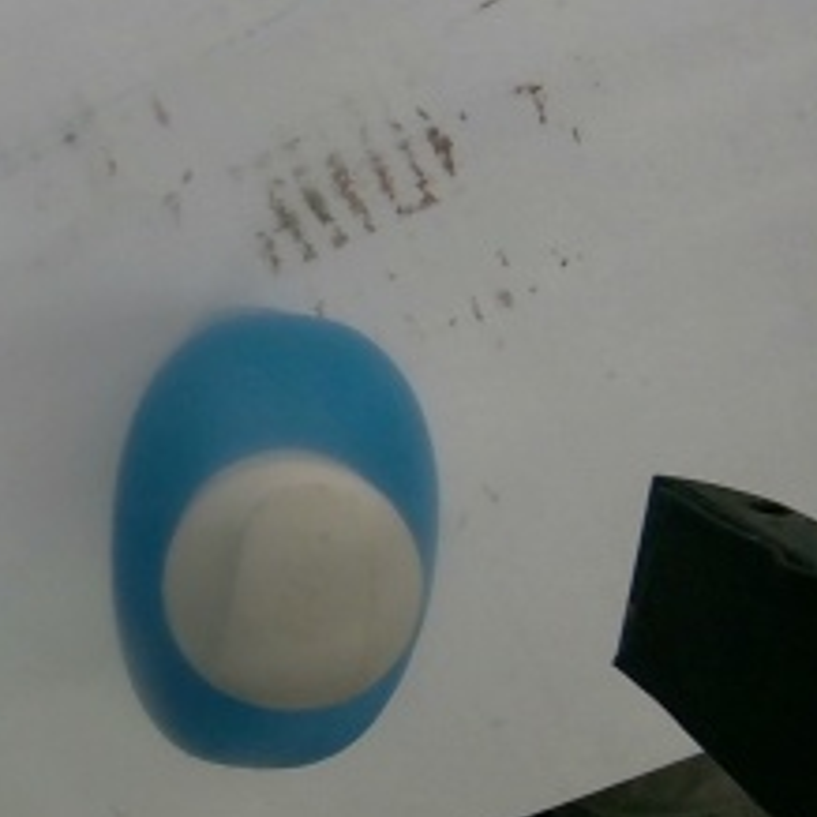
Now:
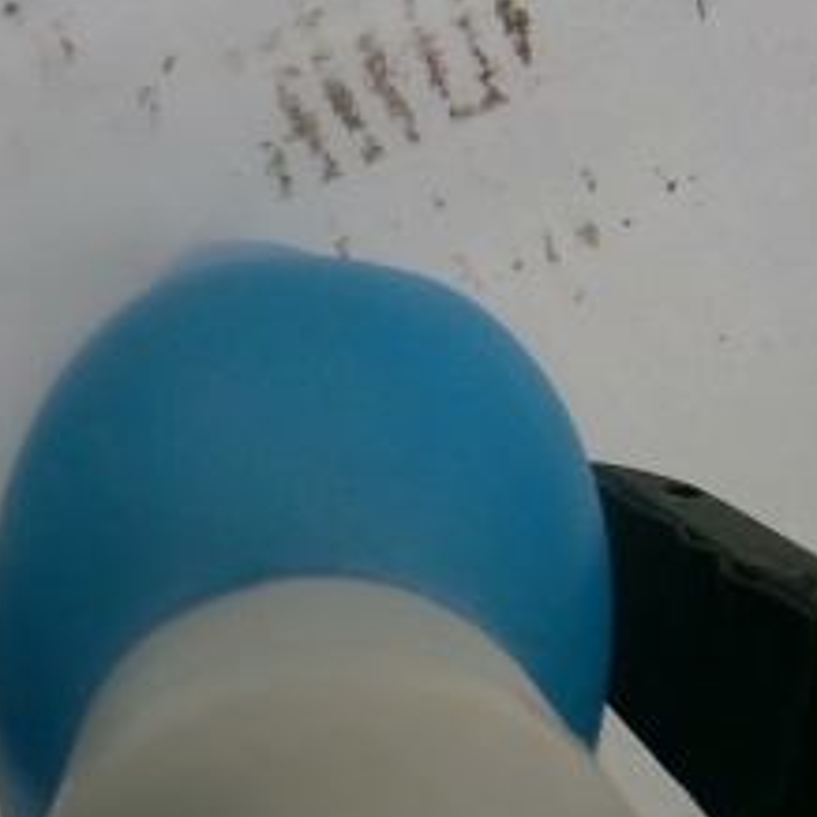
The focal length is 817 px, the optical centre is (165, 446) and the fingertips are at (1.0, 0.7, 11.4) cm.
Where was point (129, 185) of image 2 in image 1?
[157, 265]
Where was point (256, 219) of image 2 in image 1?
[255, 290]
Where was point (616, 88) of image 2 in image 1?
[518, 192]
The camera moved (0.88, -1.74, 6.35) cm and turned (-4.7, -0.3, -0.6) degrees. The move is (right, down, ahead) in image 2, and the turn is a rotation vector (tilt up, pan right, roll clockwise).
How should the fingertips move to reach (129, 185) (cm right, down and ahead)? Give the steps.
Same point in image 1: (157, 265)
Lens distortion: small
With the camera's turn undone = (157, 265) rotated by (4.7, 0.3, 0.6) degrees = (163, 193)
Disparity in x = 163 - 129 = 34 px
Pixels from centre = 163 - 165 = -2 px
Depth = (focal length · move right - pixels from centre · move ahead) / disparity = (817 · 0.88 - (-2) · 6.35) / 34 = (718.96 - (-12.7)) / 34 = 731.66 / 34 = 21.5 cm
Right of the camera = (x - centre x) · depth / focal length = (129 - 165) · 21.5 / 817 = -0.9 cm
Down from the camera = (y - centre y) · depth / focal length = (185 - 446) · 21.5 / 817 = -6.9 cm
Offset = (right, down, depth) - fingertips = (-0.9, -6.9, 21.5) - (1.0, 0.7, 11.4) = (-1.9, -7.6, 10.1) cm
Between the fingers? no
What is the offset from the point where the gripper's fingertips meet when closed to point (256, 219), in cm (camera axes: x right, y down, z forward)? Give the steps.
Same point in image 1: (255, 290)
Lens distortion: small
With the camera's turn undone = (255, 290) rotated by (4.7, 0.3, 0.6) degrees = (263, 220)
Disparity in x = 263 - 256 = 7 px, too small to triangulate
Depth by eye ≈ 21.3 cm
Right of the camera = (x - centre x) · depth / focal length = (256 - 165) · 21.3 / 817 = 2.4 cm
Down from the camera = (y - centre y) · depth / focal length = (219 - 446) · 21.3 / 817 = -5.9 cm
Offset = (right, down, depth) - fingertips = (2.4, -5.9, 21.3) - (1.0, 0.7, 11.4) = (1.4, -6.6, 9.9) cm
Between the fingers? no
